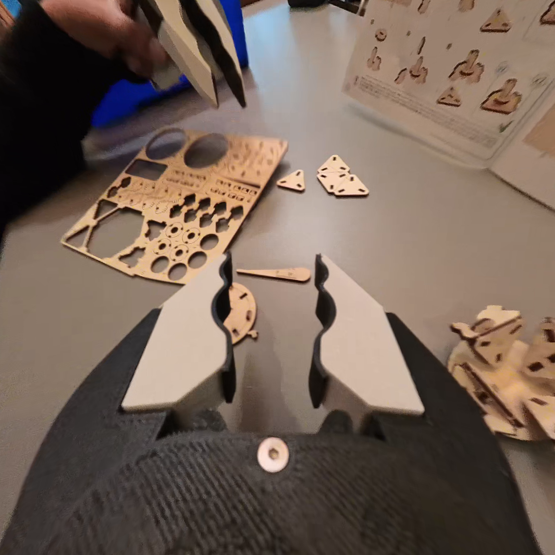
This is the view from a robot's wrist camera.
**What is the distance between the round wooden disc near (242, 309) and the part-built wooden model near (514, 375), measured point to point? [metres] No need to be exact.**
0.16 m

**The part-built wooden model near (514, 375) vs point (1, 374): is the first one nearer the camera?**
yes

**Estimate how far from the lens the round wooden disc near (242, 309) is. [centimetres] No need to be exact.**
19 cm

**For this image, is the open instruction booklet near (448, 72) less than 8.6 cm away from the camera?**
no

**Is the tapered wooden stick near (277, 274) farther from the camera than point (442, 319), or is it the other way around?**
the tapered wooden stick near (277, 274)

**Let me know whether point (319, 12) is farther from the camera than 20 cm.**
yes

